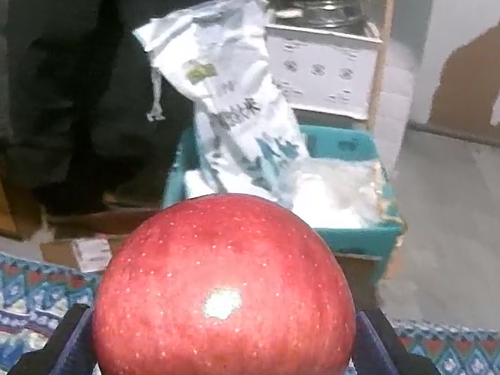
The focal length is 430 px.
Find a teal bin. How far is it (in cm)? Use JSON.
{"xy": [325, 140], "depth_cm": 78.9}
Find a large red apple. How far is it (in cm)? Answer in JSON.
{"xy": [225, 310], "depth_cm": 9.3}
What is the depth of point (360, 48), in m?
0.717
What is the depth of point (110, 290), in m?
0.106
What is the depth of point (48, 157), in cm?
68.7
